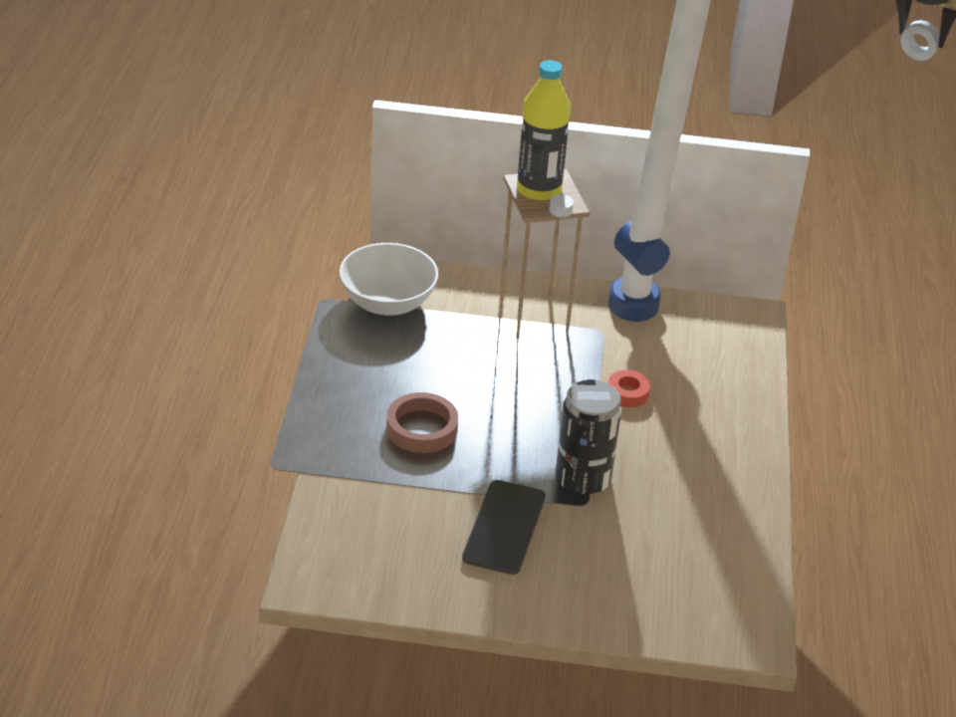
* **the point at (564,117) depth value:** 2.44 m
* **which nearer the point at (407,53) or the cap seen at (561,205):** The cap seen at (561,205)
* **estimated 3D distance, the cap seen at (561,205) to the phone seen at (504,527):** 0.47 m
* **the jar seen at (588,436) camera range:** 2.31 m
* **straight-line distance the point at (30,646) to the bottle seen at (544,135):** 1.37 m
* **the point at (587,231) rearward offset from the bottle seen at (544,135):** 0.43 m
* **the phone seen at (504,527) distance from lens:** 2.32 m
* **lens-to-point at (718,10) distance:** 5.08 m
